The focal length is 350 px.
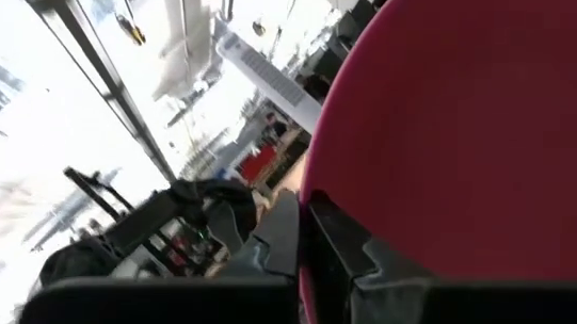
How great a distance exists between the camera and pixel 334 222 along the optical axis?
82 millimetres

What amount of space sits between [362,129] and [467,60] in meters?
0.048

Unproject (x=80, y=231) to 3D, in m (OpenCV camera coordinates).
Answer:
(-2.212, 0.743, 3.559)

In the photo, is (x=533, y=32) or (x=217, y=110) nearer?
(x=533, y=32)

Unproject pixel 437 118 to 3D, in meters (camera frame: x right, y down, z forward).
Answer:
(0.057, -0.017, 0.134)

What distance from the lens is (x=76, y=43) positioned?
1.923 metres

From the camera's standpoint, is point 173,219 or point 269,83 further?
point 269,83

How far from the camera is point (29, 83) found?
2.279m

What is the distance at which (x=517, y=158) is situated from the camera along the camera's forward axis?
0.138 meters

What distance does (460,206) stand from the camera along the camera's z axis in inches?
5.49

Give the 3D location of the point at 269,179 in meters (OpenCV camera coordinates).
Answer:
(-0.219, 0.192, 3.844)

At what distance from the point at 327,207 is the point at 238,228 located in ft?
1.398

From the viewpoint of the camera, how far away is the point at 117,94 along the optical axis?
2.684 metres

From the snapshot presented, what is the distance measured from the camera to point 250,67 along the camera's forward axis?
188.1 cm

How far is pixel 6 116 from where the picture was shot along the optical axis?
94.92 inches

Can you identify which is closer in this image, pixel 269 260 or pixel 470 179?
pixel 269 260

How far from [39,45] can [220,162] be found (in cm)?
263.6

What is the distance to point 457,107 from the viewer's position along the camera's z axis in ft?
0.439

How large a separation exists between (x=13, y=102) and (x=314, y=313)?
9.693 feet

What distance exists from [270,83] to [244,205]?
145.7 centimetres

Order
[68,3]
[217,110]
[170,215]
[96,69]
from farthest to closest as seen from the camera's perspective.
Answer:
[217,110] > [96,69] > [68,3] > [170,215]

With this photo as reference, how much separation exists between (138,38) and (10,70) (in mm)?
1447

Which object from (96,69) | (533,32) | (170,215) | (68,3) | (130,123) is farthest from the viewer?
(130,123)
